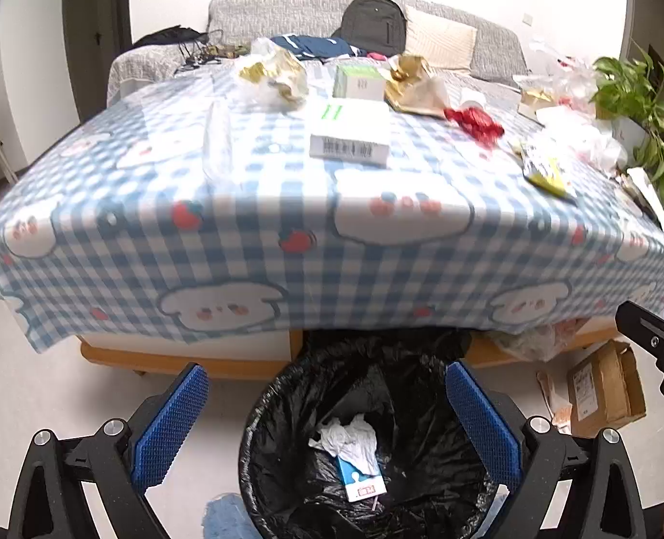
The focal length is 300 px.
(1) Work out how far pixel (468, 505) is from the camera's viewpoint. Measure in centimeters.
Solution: 21.5 centimeters
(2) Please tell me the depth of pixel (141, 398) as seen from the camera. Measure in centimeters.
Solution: 49.1 centimeters
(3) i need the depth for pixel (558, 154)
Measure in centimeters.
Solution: 35.8 centimeters
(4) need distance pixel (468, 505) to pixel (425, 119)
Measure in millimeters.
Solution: 459 millimeters
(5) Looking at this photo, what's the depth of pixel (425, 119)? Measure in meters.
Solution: 0.334 meters
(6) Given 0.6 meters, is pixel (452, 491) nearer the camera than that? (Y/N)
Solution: Y
